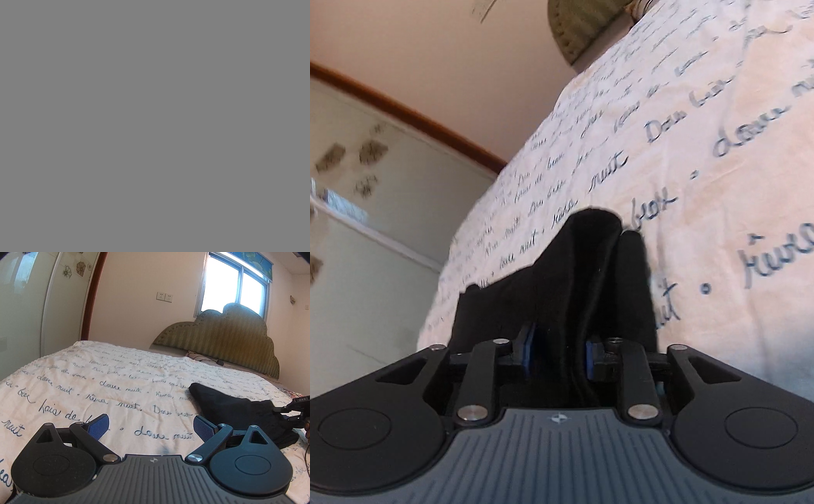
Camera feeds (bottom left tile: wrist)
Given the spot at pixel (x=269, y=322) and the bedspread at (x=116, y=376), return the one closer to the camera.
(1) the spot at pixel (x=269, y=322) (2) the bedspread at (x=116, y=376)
(2)
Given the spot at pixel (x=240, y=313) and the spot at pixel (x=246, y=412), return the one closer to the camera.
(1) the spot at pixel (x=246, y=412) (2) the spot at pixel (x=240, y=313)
(1)
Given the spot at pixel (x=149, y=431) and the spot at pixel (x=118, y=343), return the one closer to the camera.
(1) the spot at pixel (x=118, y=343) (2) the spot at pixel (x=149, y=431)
(2)
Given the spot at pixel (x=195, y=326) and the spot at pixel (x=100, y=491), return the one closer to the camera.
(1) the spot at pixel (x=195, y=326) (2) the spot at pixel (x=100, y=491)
(2)
